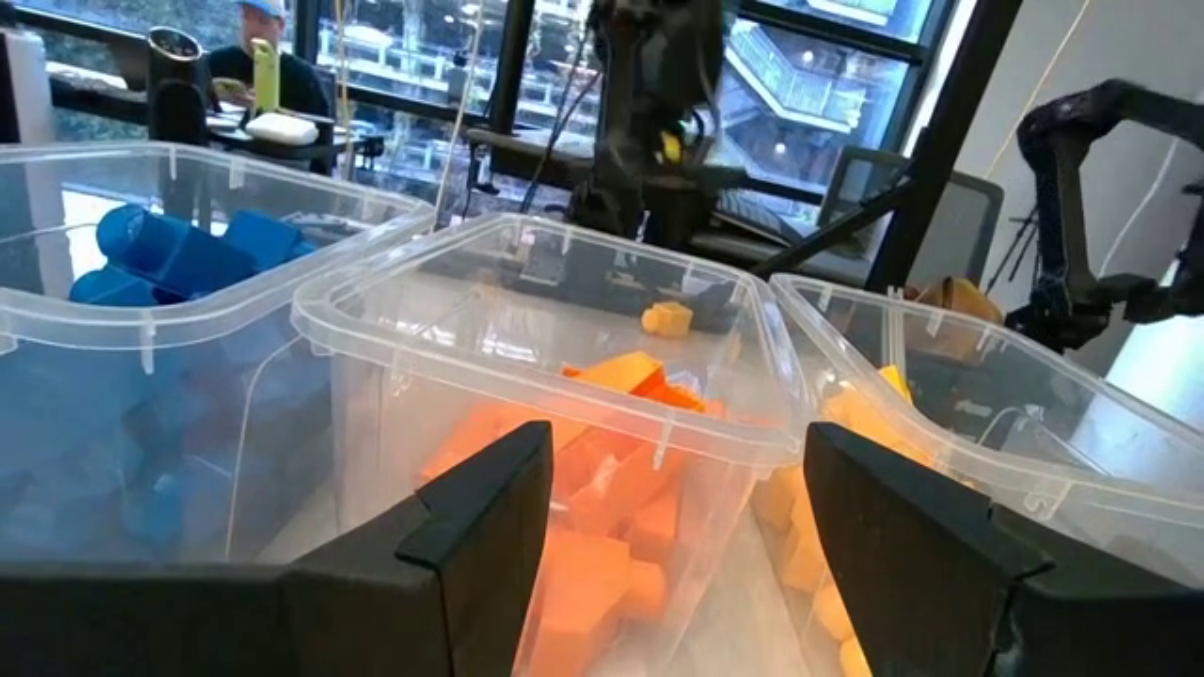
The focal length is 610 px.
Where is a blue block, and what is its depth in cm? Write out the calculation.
Pixel: (153, 243)
Endpoints: (160, 286), (187, 224)
Size in the image = sqrt((187 - 160)^2 + (286 - 224)^2) = 68 px
Real size ≈ 3.2 cm
Distance = focal length * real size / size in the image = 610 * 3.2 / 68 = 28.7 cm
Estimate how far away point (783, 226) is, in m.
1.216
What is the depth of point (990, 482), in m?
0.213
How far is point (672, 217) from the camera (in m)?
0.606
